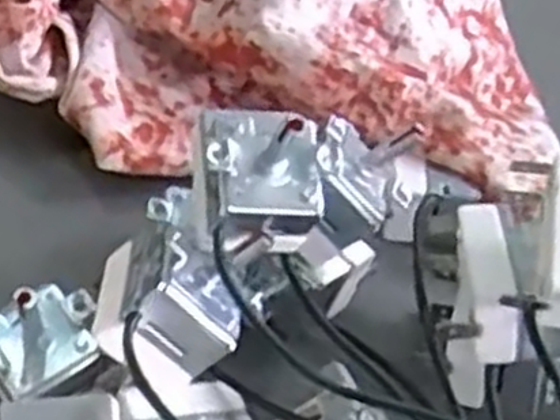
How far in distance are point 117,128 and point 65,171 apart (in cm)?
2.7

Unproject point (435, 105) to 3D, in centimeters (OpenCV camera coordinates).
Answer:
(5.3, -3.6, 34.3)

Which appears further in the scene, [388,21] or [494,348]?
[388,21]

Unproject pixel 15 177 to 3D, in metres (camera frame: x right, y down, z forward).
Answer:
(-0.094, -0.011, 0.347)

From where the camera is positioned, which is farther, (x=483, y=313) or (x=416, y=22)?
(x=416, y=22)

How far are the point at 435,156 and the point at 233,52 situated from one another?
0.078m

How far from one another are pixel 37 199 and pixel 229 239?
10.9 cm

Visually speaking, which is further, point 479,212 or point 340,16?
point 340,16

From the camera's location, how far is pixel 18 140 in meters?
0.356

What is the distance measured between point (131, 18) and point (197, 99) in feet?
0.133

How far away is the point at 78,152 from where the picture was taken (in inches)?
13.91

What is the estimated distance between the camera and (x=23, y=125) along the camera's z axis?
360mm

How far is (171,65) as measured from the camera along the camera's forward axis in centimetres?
37.1

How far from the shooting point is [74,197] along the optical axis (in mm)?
344

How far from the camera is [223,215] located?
0.253 metres

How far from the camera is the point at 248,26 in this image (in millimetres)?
342

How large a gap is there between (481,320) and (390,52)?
12.0 cm

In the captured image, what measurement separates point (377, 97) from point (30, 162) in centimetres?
12.5

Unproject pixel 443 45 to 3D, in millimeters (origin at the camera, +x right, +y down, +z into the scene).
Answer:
(60, -60, 367)

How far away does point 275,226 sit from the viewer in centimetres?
25.9

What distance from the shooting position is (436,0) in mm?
364
